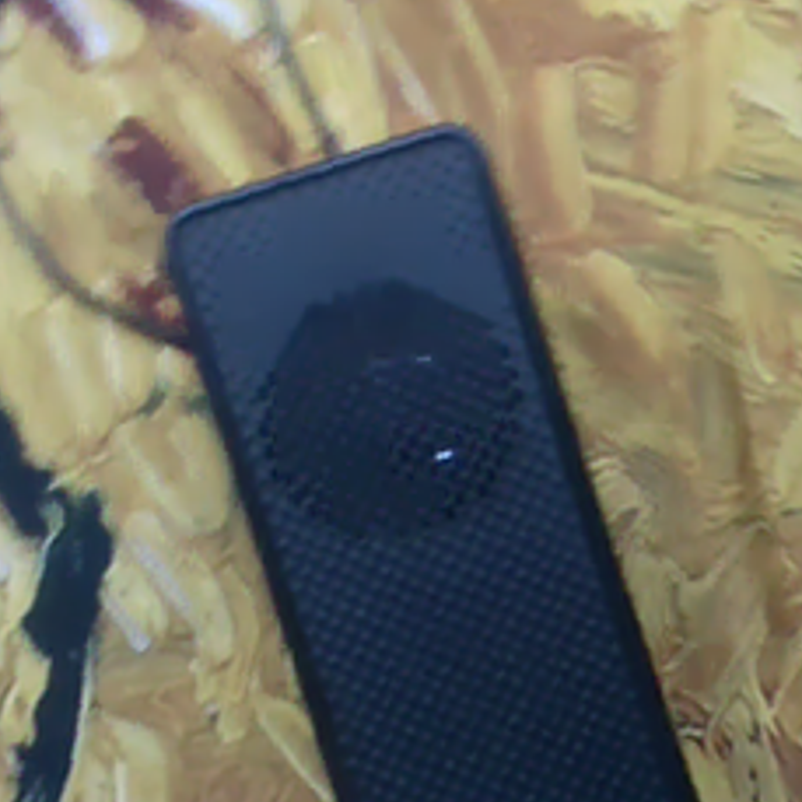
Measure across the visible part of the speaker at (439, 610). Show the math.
Actual size ≈ 5.5 cm
Endpoints: (294, 658), (610, 555)
Size in pixels = √((610 − 294)² + (658 − 555)²) = 332 px
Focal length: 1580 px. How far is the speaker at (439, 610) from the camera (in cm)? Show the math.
Distance = focal length × actual size / size in pixels = 1580 × 5.5 / 332 = 26.2 cm
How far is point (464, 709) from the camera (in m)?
0.264
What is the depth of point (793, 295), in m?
0.328
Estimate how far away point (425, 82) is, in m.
0.324
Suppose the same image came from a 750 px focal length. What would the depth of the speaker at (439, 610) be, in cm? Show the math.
Distance = focal length × actual size / size in pixels = 750 × 5.5 / 332 = 12.4 cm
